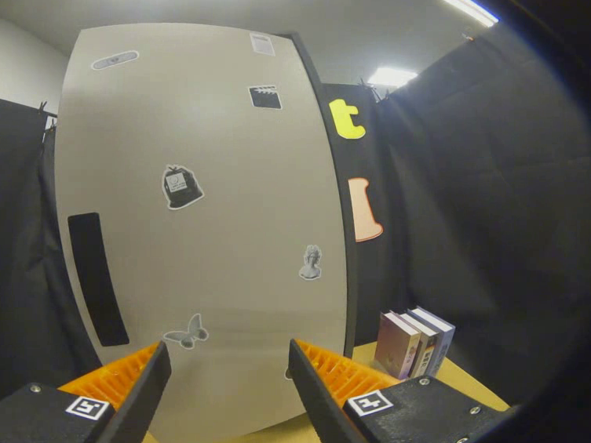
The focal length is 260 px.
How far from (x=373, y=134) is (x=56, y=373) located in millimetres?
1653

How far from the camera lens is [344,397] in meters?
0.082

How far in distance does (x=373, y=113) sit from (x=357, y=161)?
31.3 centimetres

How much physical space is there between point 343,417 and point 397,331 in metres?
0.547

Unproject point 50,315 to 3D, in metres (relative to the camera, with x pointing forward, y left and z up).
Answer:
(0.542, 0.848, -0.388)

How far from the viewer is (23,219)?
542 millimetres

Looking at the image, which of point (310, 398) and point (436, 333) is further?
point (436, 333)

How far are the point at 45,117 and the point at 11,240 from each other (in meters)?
0.714

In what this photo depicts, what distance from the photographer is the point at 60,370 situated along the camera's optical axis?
1.500ft

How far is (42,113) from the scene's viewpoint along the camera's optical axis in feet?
2.100

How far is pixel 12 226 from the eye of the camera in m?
0.480

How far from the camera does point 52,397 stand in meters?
0.037

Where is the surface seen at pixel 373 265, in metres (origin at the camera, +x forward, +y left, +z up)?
(0.930, -0.299, -0.181)

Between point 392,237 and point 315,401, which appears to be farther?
point 392,237

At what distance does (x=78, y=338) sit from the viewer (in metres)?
0.596

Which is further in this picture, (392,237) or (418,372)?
(392,237)

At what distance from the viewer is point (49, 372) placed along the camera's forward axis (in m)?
0.408
